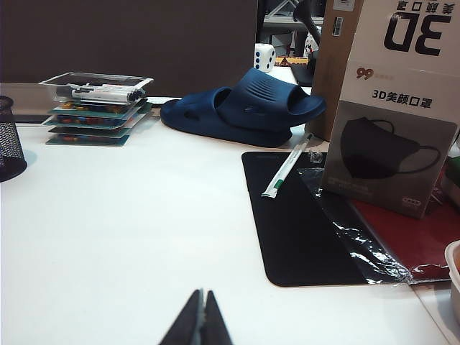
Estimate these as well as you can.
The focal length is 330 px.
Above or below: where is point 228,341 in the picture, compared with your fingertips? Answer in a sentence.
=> In the picture, point 228,341 is below the fingertips.
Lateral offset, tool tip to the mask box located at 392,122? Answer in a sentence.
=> Lining my fingers up with the mask box located at 392,122 takes a sideways move of 0.176m to the right.
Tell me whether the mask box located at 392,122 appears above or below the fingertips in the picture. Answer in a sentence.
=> In the picture, the mask box located at 392,122 is above the fingertips.
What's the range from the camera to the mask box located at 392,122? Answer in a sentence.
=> The image puts the mask box located at 392,122 at a depth of 0.359m.
